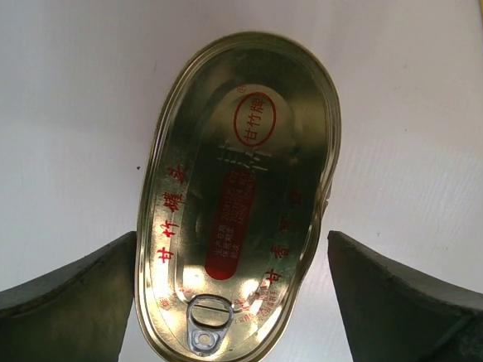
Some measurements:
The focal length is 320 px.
* **tool tip to the flat oval tin at pixel (236, 207):** 2.5 centimeters.
